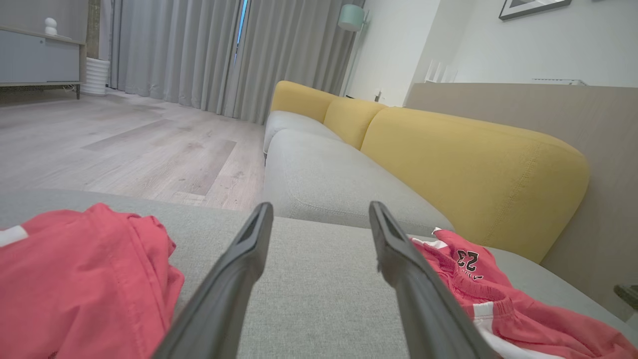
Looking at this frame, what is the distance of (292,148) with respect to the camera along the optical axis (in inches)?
40.96

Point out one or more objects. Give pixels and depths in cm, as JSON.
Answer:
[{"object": "grey pleated curtains", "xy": [272, 47], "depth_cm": 317.4}]

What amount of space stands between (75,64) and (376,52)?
275.1 cm

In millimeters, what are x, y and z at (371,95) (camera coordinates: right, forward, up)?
(526, 2474, 971)

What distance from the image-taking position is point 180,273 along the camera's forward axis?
20.9cm

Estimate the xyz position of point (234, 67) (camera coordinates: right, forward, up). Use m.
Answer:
(-1.126, 3.180, 1.640)

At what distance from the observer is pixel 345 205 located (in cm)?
64.4

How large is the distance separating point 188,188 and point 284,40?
279.5cm

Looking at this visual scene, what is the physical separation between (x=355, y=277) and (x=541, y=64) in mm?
1602

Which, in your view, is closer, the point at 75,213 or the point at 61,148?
the point at 75,213

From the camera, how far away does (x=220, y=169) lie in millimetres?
1516

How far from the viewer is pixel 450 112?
4.551ft

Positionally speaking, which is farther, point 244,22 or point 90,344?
point 244,22

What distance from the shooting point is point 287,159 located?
2.986 feet

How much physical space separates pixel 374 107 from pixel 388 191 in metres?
1.07

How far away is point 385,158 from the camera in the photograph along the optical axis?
4.442 ft

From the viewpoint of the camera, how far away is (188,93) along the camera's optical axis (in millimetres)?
3183
